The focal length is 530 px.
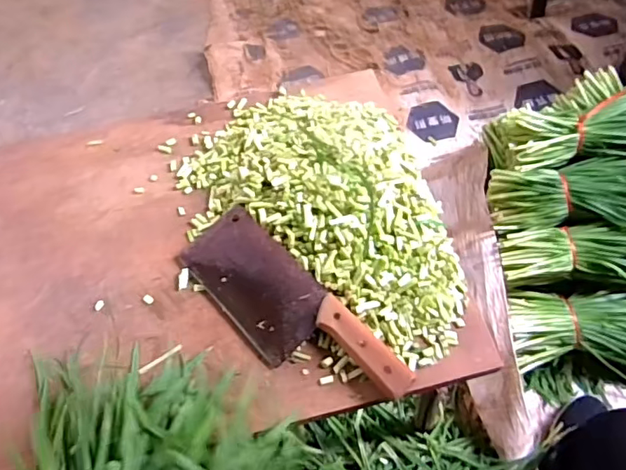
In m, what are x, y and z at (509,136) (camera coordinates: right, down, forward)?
(0.345, -0.173, 0.922)

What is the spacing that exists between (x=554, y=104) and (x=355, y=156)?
23.82 inches

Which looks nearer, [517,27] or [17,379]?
[17,379]

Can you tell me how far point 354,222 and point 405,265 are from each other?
0.242ft

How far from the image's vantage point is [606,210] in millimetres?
864

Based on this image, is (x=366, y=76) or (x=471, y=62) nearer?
(x=366, y=76)

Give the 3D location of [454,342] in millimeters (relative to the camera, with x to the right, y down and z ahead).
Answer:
(147, 112, 548)

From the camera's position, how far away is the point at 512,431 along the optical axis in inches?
31.59

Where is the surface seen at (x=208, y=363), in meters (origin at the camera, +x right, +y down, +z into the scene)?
(-0.107, 0.132, 0.551)

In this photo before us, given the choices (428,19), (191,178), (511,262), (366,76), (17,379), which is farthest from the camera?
(428,19)

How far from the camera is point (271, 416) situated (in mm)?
522

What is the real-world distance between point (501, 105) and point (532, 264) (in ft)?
2.105

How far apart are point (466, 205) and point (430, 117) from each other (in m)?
0.394

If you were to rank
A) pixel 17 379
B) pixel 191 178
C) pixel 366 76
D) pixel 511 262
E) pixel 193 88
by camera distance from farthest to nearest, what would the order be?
pixel 193 88, pixel 511 262, pixel 366 76, pixel 191 178, pixel 17 379

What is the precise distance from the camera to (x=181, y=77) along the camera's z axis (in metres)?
1.478

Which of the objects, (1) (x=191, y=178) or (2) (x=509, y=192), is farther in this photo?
(2) (x=509, y=192)

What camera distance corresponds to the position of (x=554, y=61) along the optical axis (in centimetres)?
144.6

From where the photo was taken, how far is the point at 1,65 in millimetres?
1578

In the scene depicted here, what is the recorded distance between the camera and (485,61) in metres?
1.456

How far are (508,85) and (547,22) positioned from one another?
0.363m

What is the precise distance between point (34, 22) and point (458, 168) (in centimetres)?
141.5

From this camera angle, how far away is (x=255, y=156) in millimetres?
675

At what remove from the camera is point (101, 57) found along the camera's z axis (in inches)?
61.17
